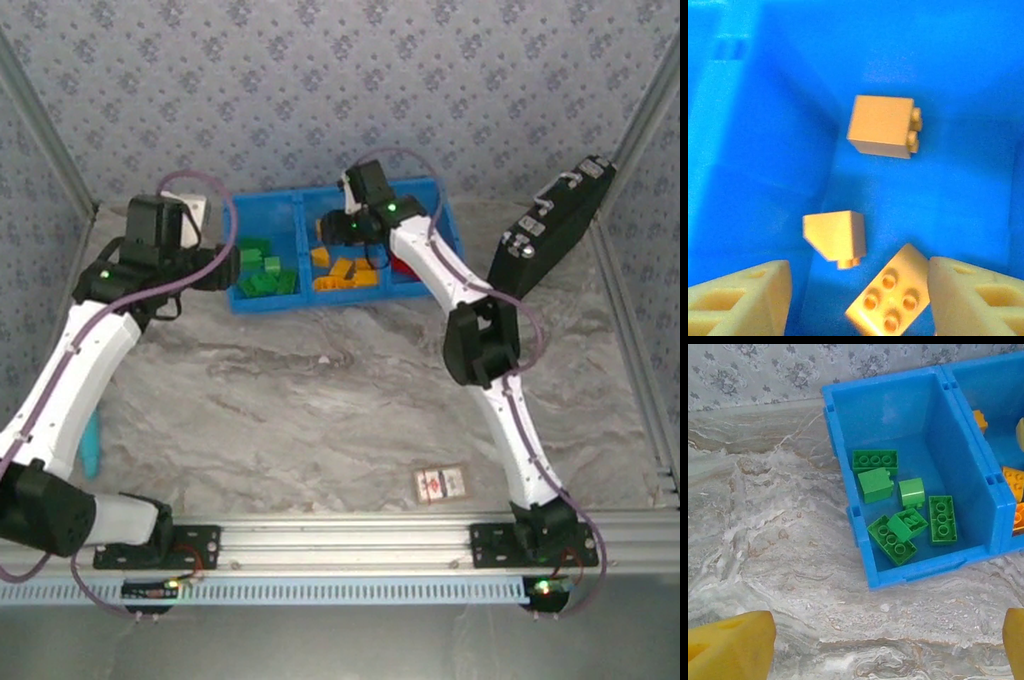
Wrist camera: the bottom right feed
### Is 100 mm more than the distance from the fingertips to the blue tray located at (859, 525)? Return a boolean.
false

